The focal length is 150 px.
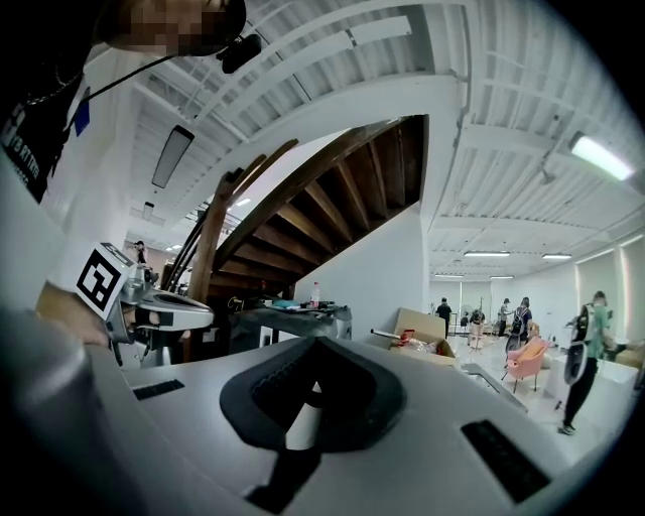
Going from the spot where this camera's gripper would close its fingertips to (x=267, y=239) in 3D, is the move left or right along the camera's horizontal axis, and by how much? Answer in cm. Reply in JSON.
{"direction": "left", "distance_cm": 47.2}

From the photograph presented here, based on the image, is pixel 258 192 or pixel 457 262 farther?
pixel 457 262

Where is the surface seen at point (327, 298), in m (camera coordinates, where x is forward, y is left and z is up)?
(2.061, -0.073, -0.537)

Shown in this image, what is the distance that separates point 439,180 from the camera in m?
1.187

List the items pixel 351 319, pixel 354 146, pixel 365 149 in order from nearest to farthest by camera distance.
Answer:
pixel 354 146 < pixel 365 149 < pixel 351 319

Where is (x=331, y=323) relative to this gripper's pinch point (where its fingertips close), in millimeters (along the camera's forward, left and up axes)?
(766, -63, -326)

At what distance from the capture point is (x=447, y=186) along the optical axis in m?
1.206

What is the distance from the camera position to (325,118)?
32.36 inches

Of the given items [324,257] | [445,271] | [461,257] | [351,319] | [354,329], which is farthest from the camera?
[445,271]

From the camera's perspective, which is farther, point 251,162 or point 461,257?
point 461,257

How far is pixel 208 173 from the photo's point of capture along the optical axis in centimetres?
153.4

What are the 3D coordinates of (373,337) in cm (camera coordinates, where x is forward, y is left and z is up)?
(172.4, -64.5, -96.2)

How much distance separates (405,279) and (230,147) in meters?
2.512

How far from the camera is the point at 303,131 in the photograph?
933 millimetres

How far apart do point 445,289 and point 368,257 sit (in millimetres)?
4641

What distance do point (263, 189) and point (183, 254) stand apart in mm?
1422

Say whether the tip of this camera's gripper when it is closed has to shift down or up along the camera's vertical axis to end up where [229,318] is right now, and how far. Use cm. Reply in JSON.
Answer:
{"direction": "down", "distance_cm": 33.0}

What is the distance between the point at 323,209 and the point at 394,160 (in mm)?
784

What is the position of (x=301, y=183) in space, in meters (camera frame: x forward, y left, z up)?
(0.952, 0.133, 0.512)

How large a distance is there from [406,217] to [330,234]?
1.085 meters

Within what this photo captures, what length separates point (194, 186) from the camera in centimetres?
176.7

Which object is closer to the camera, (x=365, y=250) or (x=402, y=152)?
(x=402, y=152)

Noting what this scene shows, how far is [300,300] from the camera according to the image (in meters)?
2.203

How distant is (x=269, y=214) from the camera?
103.6 centimetres

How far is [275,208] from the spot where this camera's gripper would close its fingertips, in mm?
1055

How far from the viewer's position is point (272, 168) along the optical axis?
1.157m

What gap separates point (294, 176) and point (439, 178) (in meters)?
1.374
